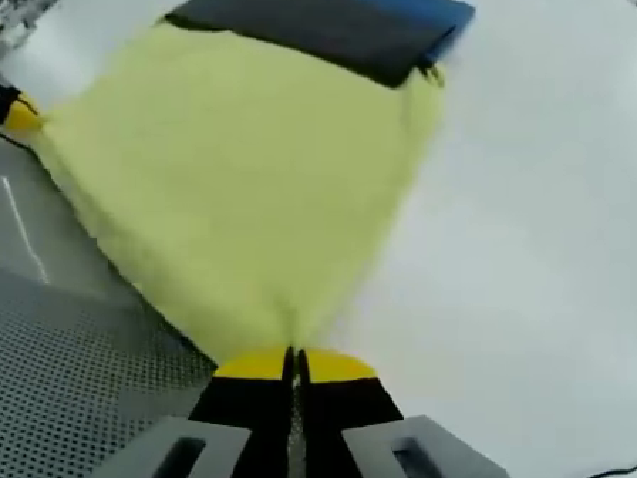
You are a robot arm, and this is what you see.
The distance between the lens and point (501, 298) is 140 mm.
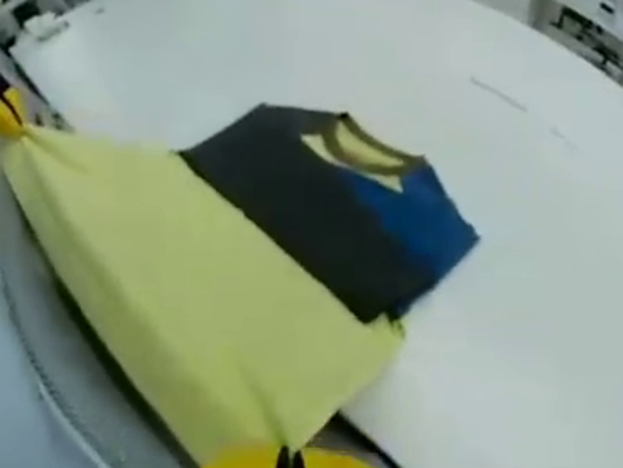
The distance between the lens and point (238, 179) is 399 mm.
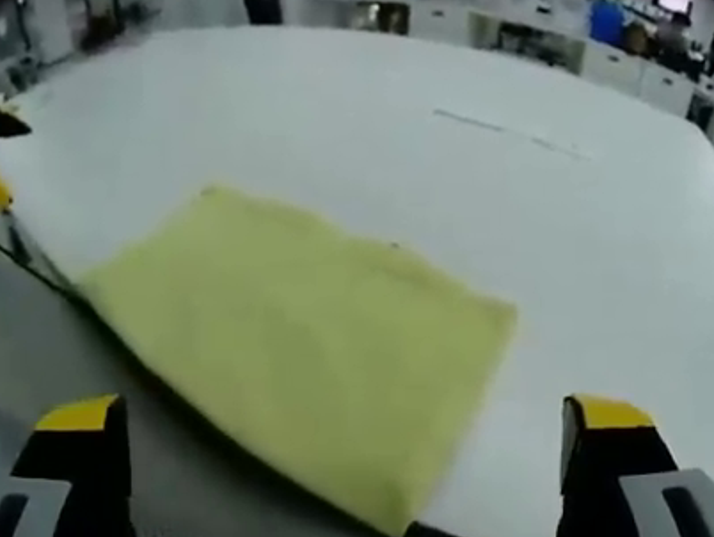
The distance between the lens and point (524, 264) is 351 mm.
